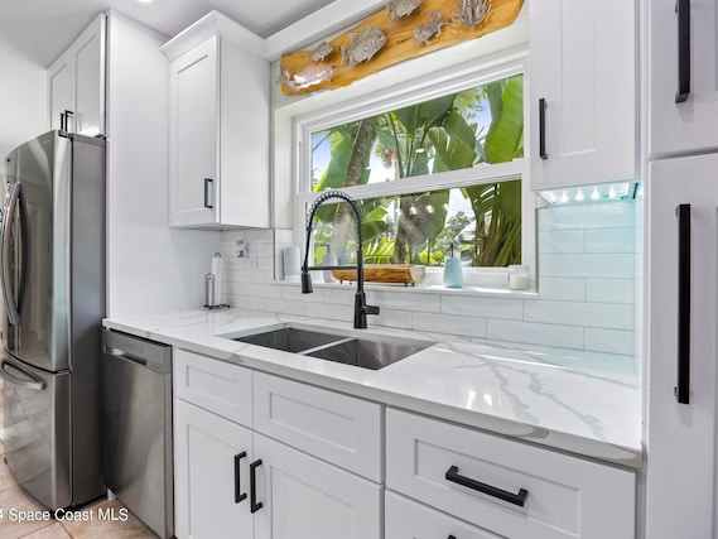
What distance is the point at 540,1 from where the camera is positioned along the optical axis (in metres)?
1.02

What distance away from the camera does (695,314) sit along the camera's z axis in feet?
1.88

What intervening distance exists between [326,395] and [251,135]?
5.34 ft

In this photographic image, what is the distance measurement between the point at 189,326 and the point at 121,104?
4.11ft

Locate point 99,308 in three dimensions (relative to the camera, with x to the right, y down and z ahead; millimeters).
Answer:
(-1324, 199, 1911)

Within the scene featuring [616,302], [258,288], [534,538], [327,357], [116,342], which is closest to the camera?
[534,538]

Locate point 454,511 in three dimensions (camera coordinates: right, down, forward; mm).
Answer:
(208, 525, 809)

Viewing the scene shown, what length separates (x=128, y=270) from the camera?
2.01 metres

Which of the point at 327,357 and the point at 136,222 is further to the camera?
the point at 136,222

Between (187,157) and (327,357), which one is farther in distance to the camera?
(187,157)

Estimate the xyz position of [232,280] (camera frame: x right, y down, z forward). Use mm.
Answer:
(-817, 73, 2426)

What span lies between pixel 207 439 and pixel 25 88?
10.3ft

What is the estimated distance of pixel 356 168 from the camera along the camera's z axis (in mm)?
2119

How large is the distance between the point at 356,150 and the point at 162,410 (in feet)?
5.25

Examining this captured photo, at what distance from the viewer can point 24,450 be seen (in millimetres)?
1966

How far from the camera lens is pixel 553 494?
70 centimetres

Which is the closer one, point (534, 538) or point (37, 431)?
point (534, 538)

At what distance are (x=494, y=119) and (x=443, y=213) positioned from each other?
47 centimetres

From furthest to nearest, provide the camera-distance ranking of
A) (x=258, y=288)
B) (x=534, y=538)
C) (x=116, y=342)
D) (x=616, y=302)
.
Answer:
(x=258, y=288) > (x=116, y=342) > (x=616, y=302) > (x=534, y=538)

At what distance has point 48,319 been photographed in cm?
178

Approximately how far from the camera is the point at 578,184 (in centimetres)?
97

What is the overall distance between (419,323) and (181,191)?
1.52 metres

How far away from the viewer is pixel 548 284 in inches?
52.3
